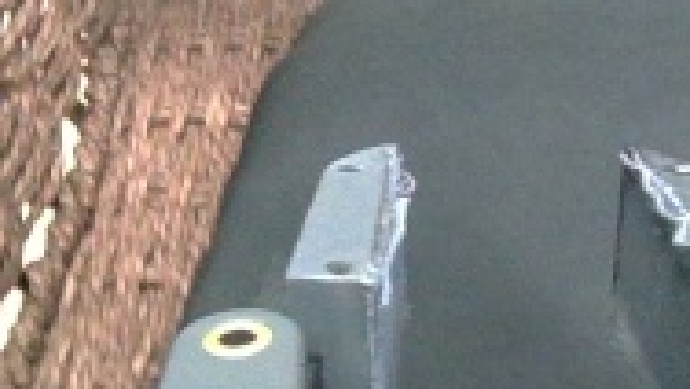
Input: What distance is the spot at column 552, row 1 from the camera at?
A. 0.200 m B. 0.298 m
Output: A
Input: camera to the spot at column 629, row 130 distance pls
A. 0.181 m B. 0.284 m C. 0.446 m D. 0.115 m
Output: A
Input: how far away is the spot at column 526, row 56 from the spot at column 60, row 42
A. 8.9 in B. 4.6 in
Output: B
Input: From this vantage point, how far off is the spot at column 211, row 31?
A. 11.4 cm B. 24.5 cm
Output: B
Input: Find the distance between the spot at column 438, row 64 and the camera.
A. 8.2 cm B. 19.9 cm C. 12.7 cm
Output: B
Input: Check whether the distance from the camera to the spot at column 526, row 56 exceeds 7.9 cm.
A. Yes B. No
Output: A
